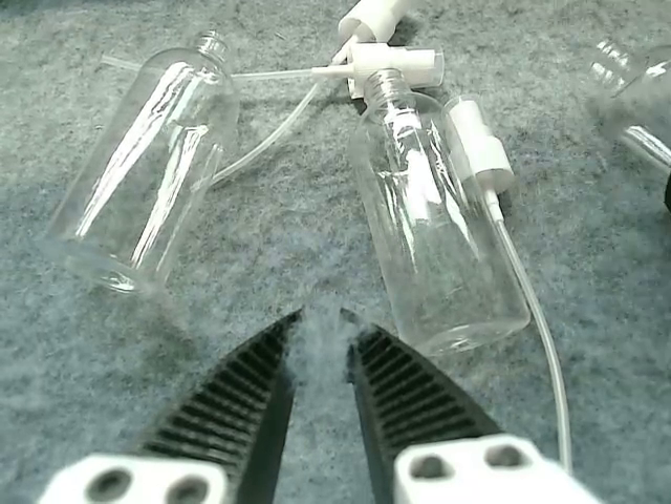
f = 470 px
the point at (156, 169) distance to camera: 163 mm.
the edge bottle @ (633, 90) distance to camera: 225 mm.
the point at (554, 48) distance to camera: 237 mm.
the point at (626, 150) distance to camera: 210 mm.
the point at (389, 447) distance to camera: 85 mm.
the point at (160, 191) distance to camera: 163 mm.
